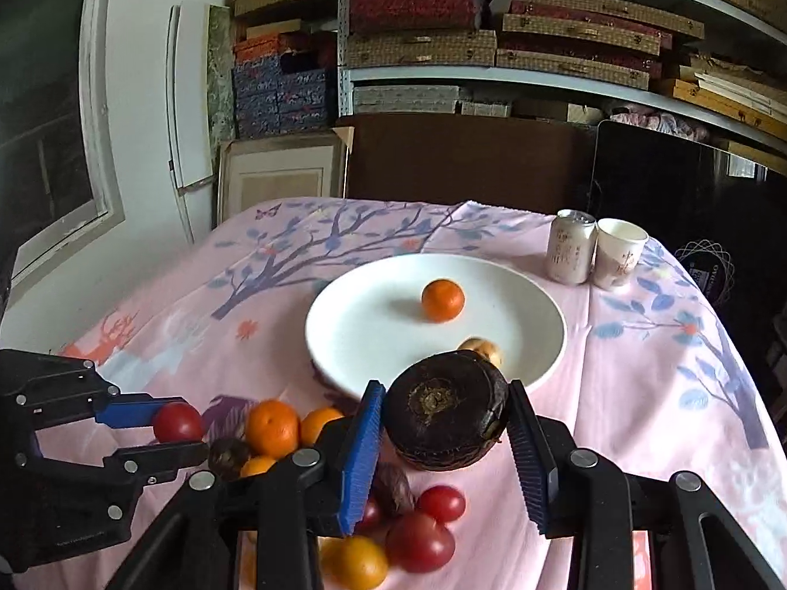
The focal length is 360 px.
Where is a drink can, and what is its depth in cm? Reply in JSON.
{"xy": [572, 240], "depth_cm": 43.7}
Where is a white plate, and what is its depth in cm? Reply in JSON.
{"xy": [367, 326], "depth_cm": 37.7}
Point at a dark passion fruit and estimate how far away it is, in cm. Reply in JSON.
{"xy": [445, 413], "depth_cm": 10.9}
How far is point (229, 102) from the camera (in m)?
1.248
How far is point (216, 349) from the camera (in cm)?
33.8
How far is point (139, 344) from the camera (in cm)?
32.3
